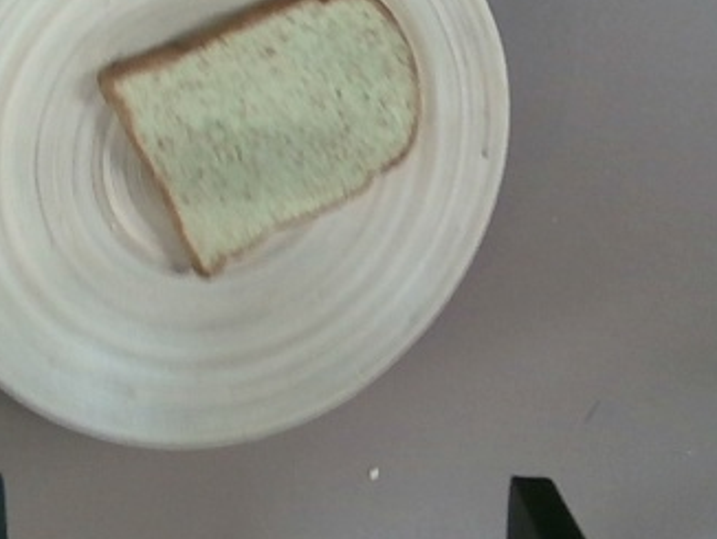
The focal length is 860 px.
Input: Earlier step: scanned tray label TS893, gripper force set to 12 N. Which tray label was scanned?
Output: The scanned tray label was TS893.
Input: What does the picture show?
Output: A slice of bread with a brown crust lies on a round, pale plate with concentric rings, on a plain greyish surface.
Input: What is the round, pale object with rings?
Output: A plate
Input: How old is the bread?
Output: I can't tell the bread's age from a photo.
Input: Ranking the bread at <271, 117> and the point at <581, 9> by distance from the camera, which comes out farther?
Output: the point at <581, 9>
